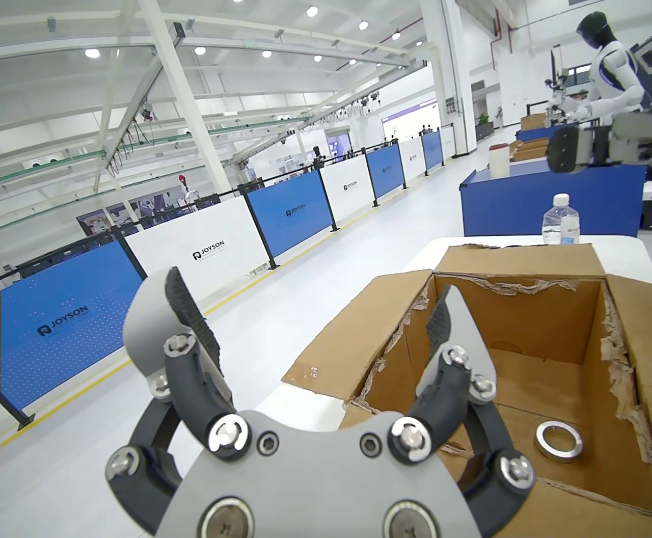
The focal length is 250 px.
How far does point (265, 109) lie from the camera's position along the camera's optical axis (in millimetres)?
7487

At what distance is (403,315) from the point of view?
36.4 centimetres

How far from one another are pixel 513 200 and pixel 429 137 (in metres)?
6.898

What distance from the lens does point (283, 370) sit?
156.0 cm

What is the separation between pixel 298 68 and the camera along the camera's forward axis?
7625 millimetres

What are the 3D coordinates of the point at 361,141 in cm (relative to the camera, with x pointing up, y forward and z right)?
(470.3, 850.9, 156.8)

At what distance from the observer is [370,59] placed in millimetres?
6407

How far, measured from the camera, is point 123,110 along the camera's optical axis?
17.477 ft

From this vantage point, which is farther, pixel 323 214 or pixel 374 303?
pixel 323 214

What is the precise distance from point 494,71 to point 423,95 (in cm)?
519.7

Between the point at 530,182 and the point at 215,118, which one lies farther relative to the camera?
the point at 215,118

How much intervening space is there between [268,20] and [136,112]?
3717 millimetres

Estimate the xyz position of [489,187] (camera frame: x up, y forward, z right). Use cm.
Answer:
(38.5, 104.4, 76.0)

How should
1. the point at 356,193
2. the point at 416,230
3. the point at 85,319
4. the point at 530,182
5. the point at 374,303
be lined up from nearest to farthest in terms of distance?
the point at 374,303 → the point at 530,182 → the point at 85,319 → the point at 416,230 → the point at 356,193

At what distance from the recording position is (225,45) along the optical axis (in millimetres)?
3441

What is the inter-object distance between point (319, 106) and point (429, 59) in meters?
4.229

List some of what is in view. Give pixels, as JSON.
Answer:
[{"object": "flat metal ring", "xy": [559, 442]}]

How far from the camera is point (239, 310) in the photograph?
8.365 ft
